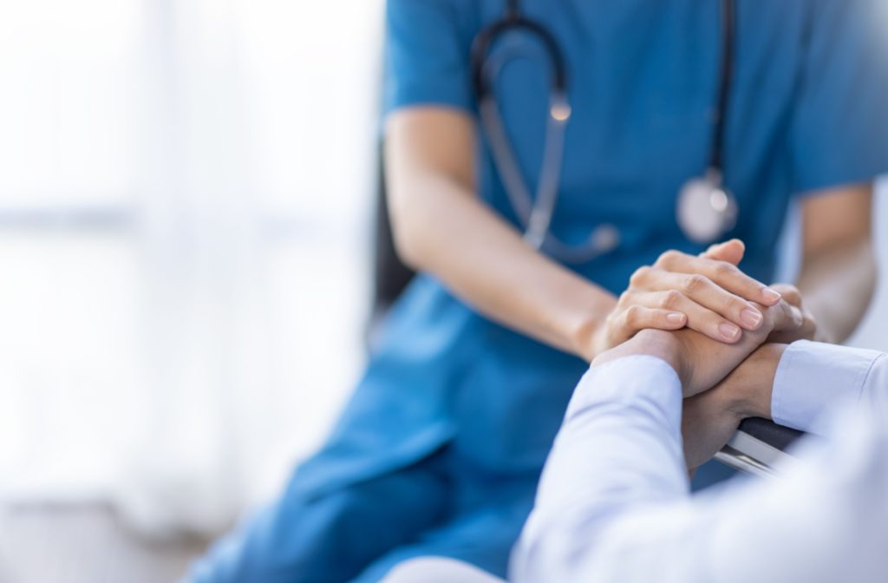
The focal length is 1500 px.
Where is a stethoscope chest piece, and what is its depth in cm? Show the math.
Location: (706, 209)
Edges: (704, 244), (708, 172)
Size in pixels = √((708 − 704)² + (244 − 172)²) = 72 px
Real size ≈ 6.0 cm
Depth = focal length × real size ÷ size in pixels = 1500 × 6.0 ÷ 72 = 125.0 cm
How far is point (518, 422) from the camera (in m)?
1.190
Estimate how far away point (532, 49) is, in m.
1.297
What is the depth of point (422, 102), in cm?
132.6
